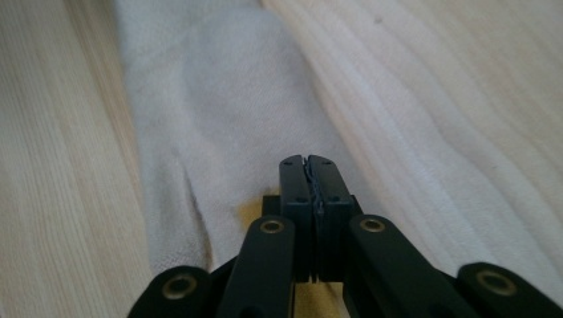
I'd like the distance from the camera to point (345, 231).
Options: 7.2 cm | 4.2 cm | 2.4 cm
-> 7.2 cm
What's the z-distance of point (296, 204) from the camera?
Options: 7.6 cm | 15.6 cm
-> 7.6 cm
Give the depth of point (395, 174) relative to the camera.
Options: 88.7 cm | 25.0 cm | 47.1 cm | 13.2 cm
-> 13.2 cm
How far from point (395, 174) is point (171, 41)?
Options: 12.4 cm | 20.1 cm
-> 12.4 cm
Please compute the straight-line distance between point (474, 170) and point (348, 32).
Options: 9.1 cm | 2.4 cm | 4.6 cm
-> 9.1 cm
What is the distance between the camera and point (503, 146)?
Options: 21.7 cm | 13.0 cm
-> 13.0 cm
